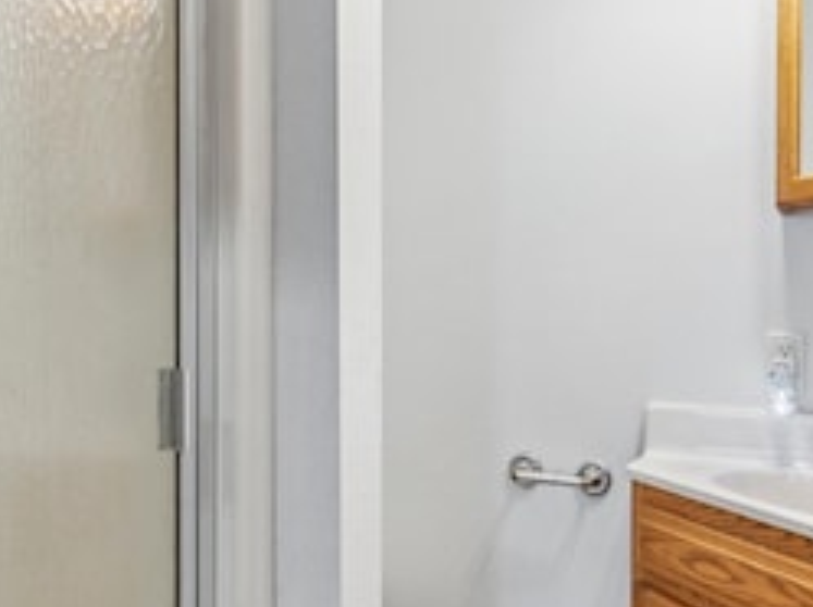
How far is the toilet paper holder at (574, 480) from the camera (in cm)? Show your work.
Edge pixels: (506, 469), (614, 482)
Physical span ≈ 23.6 cm
Span in the image = √((614 - 506)² + (482 - 469)²) = 109 px
Focal length ≈ 980 px
Distance from the camera = focal length · physical span / span in the image = 980 · 23.6 / 109 = 212.2 cm
